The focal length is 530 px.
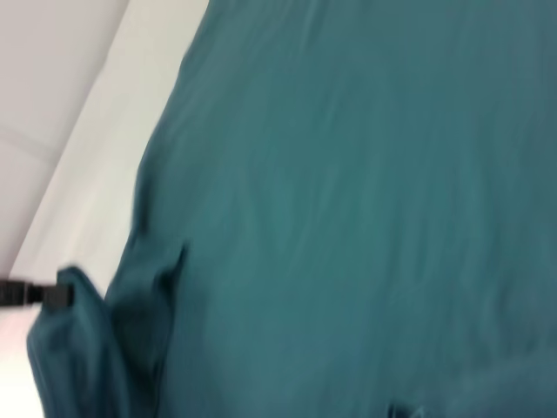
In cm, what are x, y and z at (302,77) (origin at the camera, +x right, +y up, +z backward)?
(1.6, 11.8, -46.3)

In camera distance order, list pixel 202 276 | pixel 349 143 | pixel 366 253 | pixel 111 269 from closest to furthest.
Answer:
pixel 366 253 → pixel 349 143 → pixel 202 276 → pixel 111 269

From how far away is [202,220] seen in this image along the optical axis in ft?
1.603

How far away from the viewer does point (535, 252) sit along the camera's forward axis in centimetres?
26.5

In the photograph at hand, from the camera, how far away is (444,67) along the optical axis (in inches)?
13.92

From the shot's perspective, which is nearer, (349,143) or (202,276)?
(349,143)

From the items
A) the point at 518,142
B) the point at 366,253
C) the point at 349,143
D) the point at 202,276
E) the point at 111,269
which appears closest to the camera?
the point at 518,142

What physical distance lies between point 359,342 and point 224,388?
0.120m

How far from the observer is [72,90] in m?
0.849

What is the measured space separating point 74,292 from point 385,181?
0.256 meters

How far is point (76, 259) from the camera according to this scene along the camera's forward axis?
2.131 ft

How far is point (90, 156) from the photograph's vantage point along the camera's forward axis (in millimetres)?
750

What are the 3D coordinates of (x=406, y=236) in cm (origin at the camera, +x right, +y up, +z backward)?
(7.5, -1.5, -32.4)

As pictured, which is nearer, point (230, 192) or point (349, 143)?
point (349, 143)

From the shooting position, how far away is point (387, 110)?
0.376 metres

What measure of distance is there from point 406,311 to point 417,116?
13.3cm

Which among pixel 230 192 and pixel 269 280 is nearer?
pixel 269 280

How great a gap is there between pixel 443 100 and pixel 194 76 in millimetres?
347

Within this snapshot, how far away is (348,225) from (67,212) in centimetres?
50.0

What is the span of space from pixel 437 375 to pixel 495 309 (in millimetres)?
46

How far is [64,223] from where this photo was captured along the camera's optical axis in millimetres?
720

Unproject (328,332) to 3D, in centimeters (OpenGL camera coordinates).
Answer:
(2.8, -7.7, -33.8)

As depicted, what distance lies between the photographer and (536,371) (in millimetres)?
245
